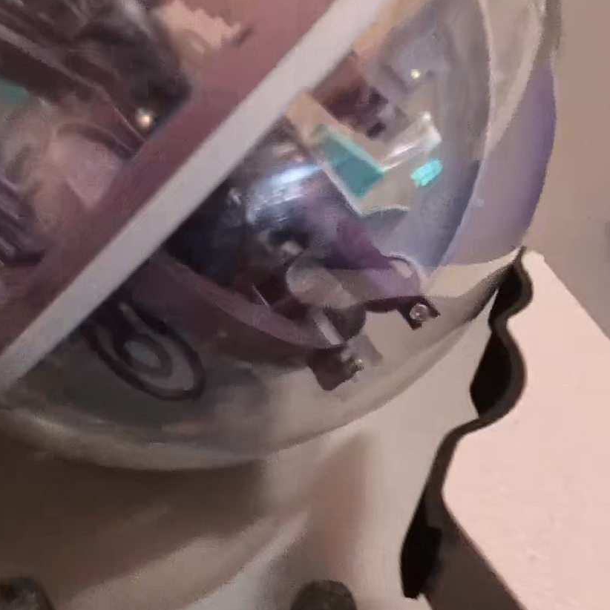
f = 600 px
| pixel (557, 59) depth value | 34.0 cm |
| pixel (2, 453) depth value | 16.1 cm |
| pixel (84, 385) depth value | 8.8 cm |
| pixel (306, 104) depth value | 7.8 cm |
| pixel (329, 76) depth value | 7.8 cm |
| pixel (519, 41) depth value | 9.9 cm |
